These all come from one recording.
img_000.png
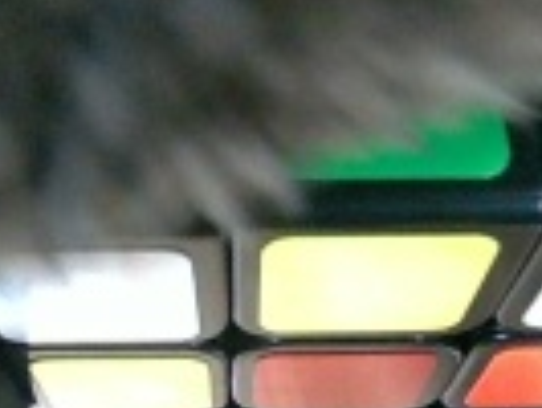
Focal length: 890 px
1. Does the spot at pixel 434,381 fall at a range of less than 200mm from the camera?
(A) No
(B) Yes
(B)
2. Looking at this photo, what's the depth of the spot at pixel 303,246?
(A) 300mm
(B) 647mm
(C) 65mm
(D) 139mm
(C)
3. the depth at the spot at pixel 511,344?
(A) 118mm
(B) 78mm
(B)
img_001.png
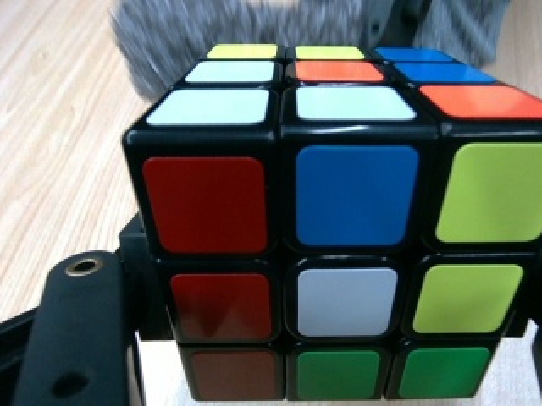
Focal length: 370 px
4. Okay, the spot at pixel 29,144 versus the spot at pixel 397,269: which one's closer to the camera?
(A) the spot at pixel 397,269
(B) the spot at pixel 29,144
(A)
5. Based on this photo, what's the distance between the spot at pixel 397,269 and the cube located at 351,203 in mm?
16mm
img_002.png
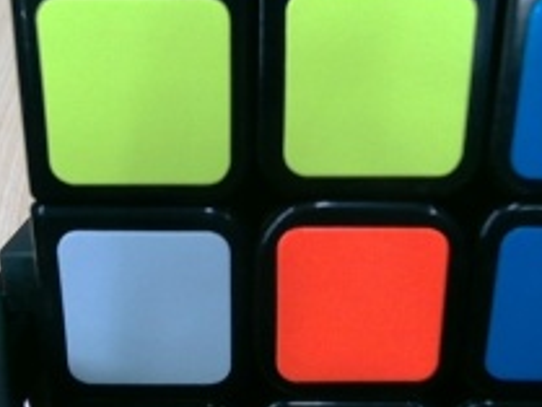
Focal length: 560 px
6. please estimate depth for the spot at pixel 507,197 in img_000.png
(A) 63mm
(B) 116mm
(A)
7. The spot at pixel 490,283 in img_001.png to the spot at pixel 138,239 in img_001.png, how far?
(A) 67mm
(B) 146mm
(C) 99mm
(A)
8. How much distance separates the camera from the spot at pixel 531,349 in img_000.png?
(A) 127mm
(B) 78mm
(B)
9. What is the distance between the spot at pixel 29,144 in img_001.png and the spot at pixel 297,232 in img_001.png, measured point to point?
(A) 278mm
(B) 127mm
(A)
